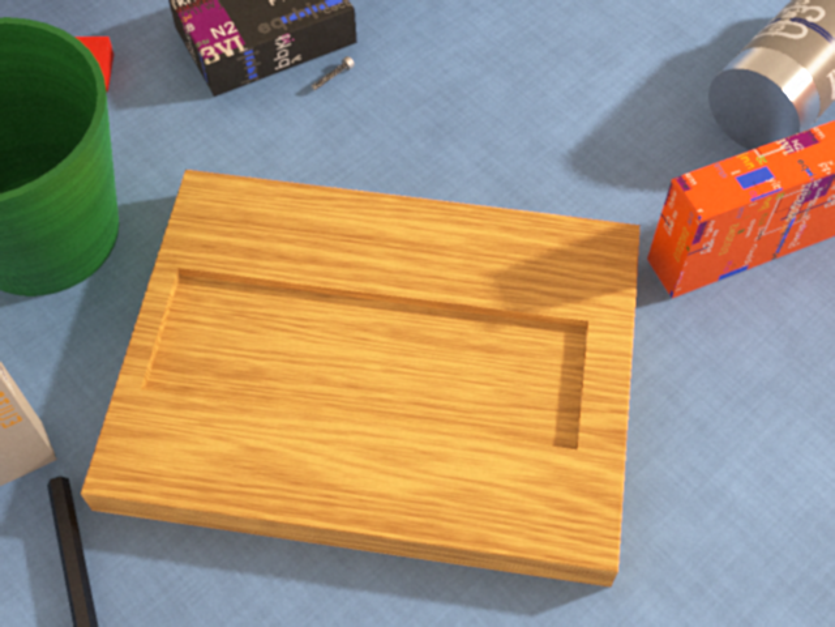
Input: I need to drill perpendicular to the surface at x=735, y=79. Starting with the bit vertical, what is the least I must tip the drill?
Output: 90°
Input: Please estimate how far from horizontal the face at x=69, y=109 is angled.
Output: 80°
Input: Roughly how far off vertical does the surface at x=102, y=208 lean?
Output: 10°
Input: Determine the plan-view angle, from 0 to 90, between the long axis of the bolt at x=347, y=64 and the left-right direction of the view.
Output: 45°
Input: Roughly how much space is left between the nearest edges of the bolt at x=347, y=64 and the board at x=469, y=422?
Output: 2.4 inches
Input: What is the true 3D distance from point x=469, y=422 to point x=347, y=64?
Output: 7.2 inches
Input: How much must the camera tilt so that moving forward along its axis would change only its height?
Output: 31°
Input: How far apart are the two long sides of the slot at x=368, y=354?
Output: 2.0 inches
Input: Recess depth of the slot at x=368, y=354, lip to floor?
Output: 0.2 inches
